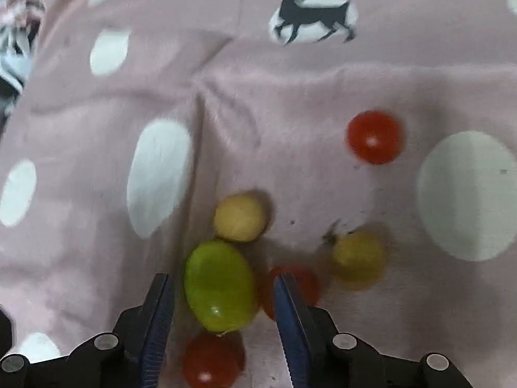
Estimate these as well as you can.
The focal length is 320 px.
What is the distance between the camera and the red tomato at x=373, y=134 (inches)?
Depth: 5.6 in.

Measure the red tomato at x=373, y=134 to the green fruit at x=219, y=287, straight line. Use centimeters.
About 10.3 cm, straight-line.

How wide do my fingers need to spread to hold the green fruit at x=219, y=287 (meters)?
0.033 m or so.

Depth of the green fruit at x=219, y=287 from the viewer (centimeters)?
The depth is 14.0 cm.

